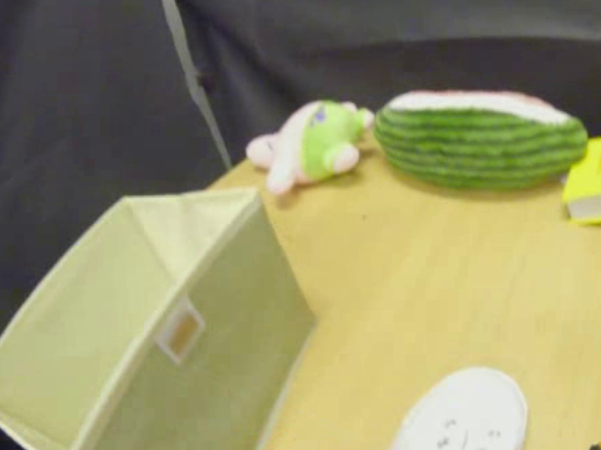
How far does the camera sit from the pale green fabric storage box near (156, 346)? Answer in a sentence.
It's about 10.2 in away.
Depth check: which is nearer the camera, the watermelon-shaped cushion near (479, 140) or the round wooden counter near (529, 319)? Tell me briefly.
The round wooden counter.
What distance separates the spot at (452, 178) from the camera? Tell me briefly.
Maybe 21.0 in.
